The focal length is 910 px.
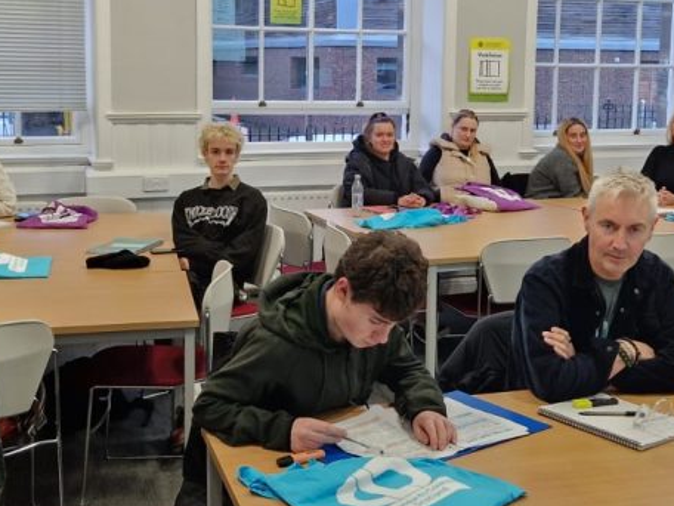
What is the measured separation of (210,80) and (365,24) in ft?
4.31

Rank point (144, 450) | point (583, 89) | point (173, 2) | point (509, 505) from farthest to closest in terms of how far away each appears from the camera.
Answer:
point (583, 89)
point (173, 2)
point (144, 450)
point (509, 505)

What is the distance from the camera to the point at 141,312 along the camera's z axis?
314 cm

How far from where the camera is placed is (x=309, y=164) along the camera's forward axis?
628 cm

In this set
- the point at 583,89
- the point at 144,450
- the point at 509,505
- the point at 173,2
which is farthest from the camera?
the point at 583,89

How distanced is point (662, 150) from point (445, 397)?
13.6ft

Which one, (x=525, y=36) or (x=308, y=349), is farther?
(x=525, y=36)

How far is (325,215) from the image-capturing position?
498 centimetres

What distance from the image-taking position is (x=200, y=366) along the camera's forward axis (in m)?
3.57

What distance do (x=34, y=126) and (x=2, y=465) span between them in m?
3.66

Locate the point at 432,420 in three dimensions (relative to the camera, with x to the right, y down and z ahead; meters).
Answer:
(0.21, 0.36, 2.03)

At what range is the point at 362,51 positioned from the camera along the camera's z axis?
21.5 feet

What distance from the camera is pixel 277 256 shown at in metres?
4.26

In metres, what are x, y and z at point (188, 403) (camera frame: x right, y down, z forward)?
(-0.50, 0.50, 3.17)

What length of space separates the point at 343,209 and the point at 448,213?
688 mm

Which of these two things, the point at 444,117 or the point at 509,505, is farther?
the point at 444,117

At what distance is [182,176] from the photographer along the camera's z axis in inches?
232

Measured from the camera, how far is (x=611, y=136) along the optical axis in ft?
23.6

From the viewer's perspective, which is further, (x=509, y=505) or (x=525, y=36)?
(x=525, y=36)

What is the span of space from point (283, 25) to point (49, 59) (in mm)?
1603

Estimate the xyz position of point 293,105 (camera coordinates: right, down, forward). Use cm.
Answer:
(-31, -107, 644)

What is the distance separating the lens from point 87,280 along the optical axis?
357 centimetres

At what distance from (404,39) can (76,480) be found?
13.6ft
